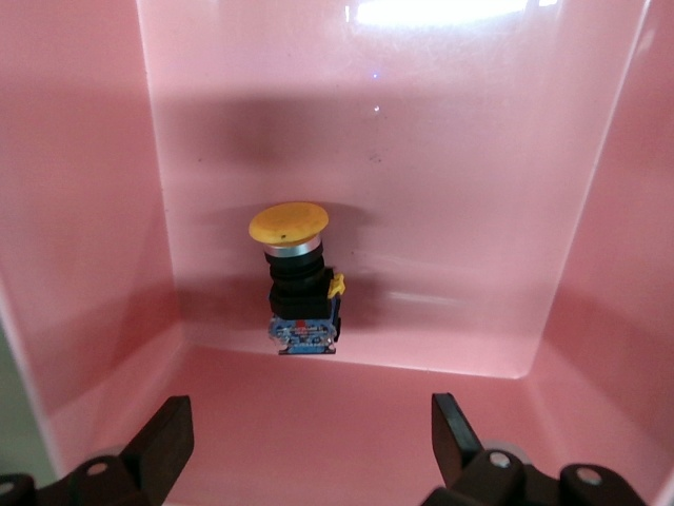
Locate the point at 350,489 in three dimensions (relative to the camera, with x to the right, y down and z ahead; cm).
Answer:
(0.5, 10.9, 18.8)

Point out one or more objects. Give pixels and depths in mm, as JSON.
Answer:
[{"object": "button", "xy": [299, 275], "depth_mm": 200}, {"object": "bin", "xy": [85, 210], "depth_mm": 170}]

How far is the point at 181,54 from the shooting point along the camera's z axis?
18.7 centimetres

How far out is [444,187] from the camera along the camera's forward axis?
201 millimetres

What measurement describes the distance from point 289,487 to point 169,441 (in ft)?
0.271

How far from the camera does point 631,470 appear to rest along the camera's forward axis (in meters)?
0.160

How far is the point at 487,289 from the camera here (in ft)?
0.731

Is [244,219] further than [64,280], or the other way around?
[244,219]

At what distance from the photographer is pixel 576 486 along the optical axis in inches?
3.65

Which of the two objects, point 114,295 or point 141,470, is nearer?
point 141,470

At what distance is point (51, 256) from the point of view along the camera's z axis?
0.511ft

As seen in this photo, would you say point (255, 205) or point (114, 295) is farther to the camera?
point (255, 205)

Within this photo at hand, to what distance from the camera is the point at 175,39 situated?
0.606ft

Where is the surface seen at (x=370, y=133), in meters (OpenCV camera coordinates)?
(0.015, -0.058, 0.194)

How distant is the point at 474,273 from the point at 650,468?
10.7 cm

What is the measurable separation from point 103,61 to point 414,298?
0.613 feet

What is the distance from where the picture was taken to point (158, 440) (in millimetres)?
122

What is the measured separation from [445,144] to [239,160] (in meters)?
0.102
